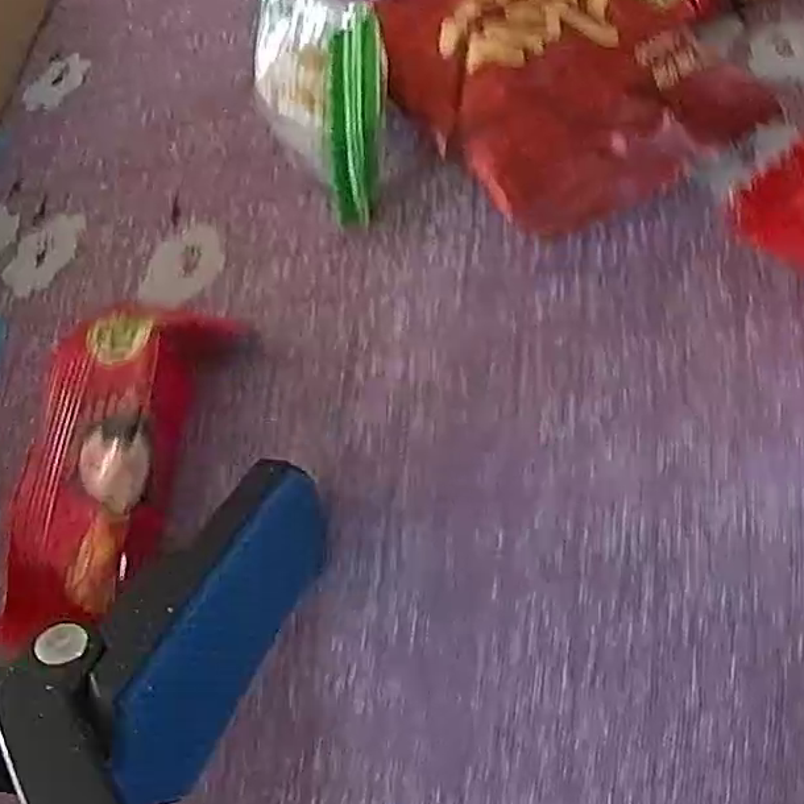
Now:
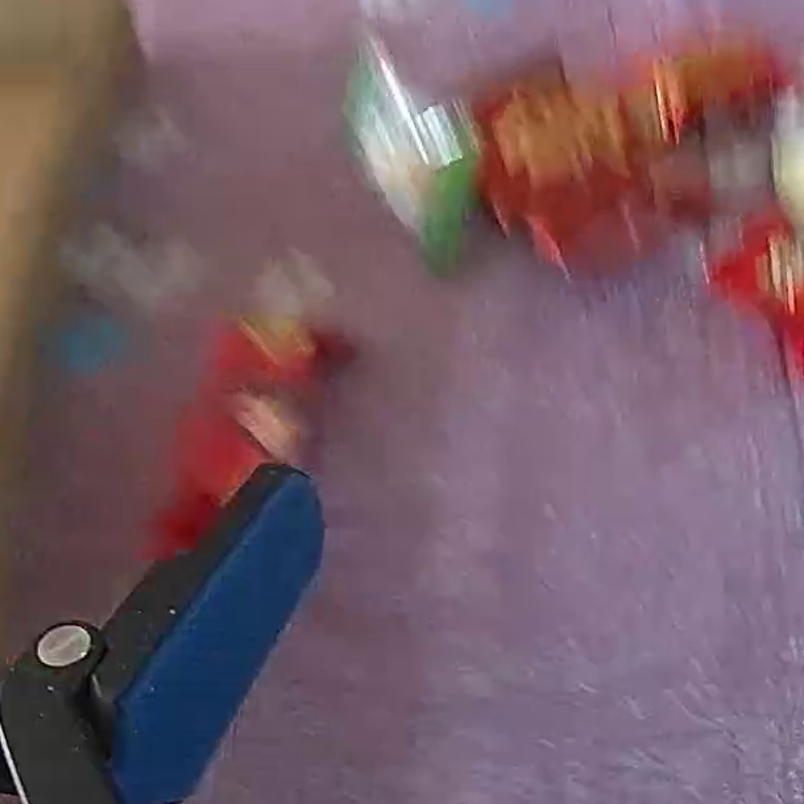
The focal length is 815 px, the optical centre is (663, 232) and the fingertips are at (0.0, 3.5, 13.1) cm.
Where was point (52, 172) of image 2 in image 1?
out of view
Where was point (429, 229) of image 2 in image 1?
[335, 175]
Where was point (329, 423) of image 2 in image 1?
[200, 443]
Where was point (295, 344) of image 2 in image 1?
[143, 352]
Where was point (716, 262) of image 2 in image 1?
[756, 196]
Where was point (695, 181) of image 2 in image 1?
[727, 79]
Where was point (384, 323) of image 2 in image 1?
[285, 303]
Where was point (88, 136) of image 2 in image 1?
out of view
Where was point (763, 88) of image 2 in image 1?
out of view
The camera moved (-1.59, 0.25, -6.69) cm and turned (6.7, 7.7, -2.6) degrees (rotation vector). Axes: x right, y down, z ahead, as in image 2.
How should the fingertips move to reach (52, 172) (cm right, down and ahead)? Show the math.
In image 1: out of view, so can't triangulate
Estimated depth ≈ 15.6 cm
Right of the camera ≈ -14.8 cm
Down from the camera ≈ -1.5 cm
Offset = (right, down, depth) − fingertips = (-14.8, -1.5, 15.6) − (0.0, 3.5, 13.1) = (-14.8, -5.0, 2.5) cm
Between the fingers? no
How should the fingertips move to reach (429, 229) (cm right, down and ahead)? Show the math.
In image 1: (335, 175)
Lens distortion: large, but it has little effect on this depth
Without the rotation = (335, 175) rotated by (-6.7, -7.7, 2.6) degrees = (202, 252)
Shift in x = 202 − 429 = -227 px
Pixels from centre = 202 − 663 = -461 px
Depth = (focal length × move right − pixels from centre × move ahead) ÷ shift = (815 × (-1.59) − (-461) × (-6.69)) ÷ (-227) = (-1295.85 − 3084.09) ÷ (-227) = -4379.94 ÷ (-227) = 19.3 cm
Right of the camera ≈ -5.7 cm
Down from the camera ≈ -0.1 cm
Offset = (right, down, depth) − fingertips = (-5.7, -0.1, 19.3) − (0.0, 3.5, 13.1) = (-5.7, -3.6, 6.2) cm
Between the fingers? no
